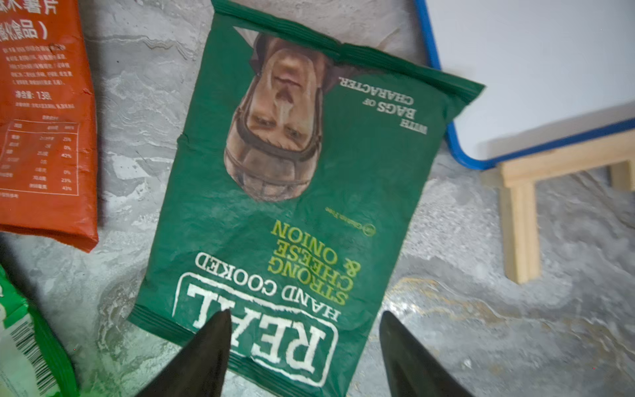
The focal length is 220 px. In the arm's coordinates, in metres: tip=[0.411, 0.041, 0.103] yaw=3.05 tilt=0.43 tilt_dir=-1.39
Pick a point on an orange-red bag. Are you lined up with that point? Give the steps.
Orange-red bag: at (47, 97)
Where the gripper would land: (319, 258)
Gap right in the picture ≈ -0.226 m
Gap up in the picture ≈ 0.122 m
Picture right, in the arm's axes = (cos(yaw), sin(yaw)) = (cos(3.05), sin(3.05)) = (-0.996, 0.091)
Picture up, in the arm's axes = (-sin(yaw), cos(yaw)) = (-0.091, -0.996)
Move = gap right × picture right + gap up × picture up = -0.226 × (-0.996, 0.091) + 0.122 × (-0.091, -0.996) = (0.214, -0.142) m
New position = tip + move = (0.411, 0.041) + (0.214, -0.142) = (0.625, -0.101) m
Distance to move = √(0.214² + (-0.142)²) = 0.257 m
Lined up (within 0.02 m)? 0.257 ≥ 0.02, so no
